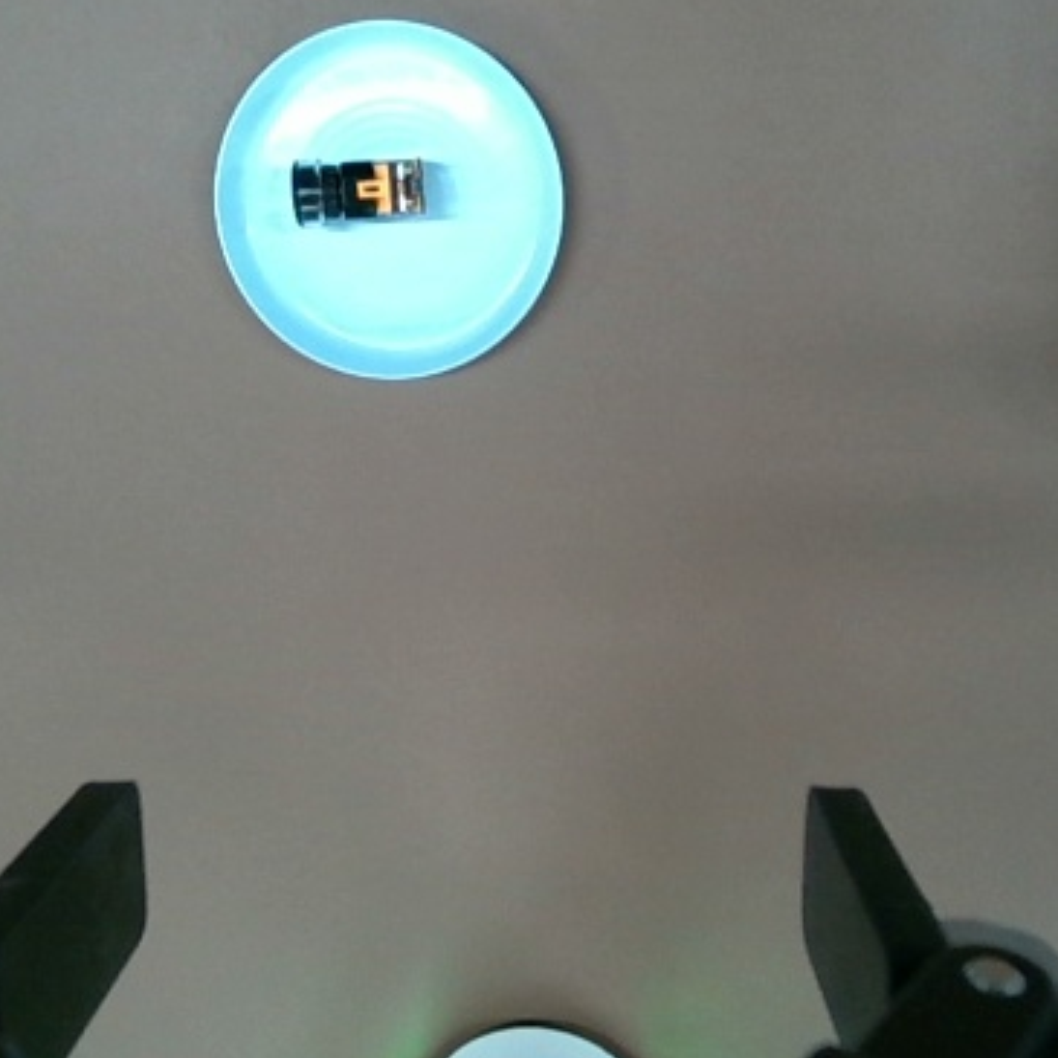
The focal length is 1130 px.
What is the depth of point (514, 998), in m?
0.703
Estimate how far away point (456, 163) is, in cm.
59.2
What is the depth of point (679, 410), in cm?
61.7
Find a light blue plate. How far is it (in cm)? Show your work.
Position in the image: (384, 297)
Opposite edges: (388, 21), (388, 378)
Size in pixels = 378 - 21 = 357 px
True size ≈ 18.4 cm
Depth = focal length * true size / size in pixels = 1130 * 18.4 / 357 = 58.2 cm
